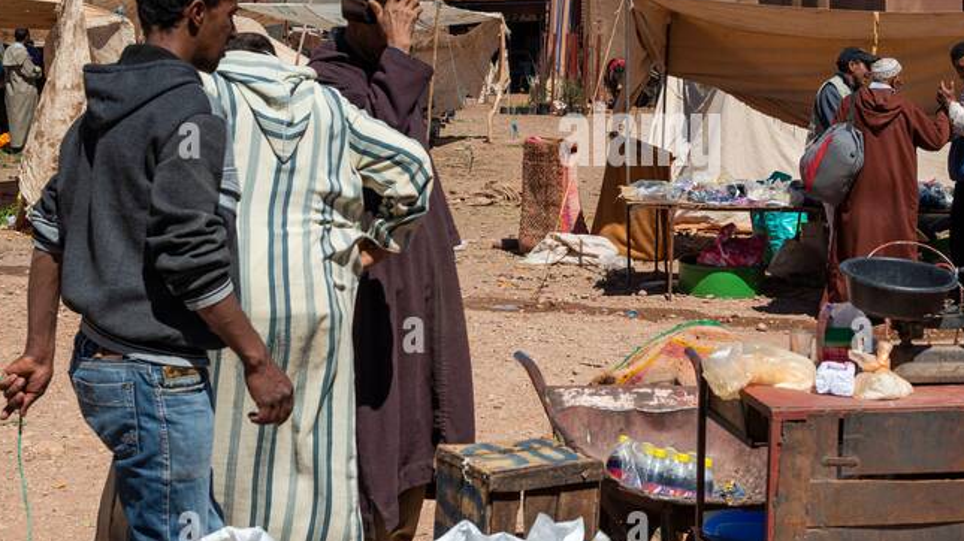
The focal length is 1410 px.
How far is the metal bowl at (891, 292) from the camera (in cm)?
352.7
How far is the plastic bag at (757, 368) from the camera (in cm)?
366.6
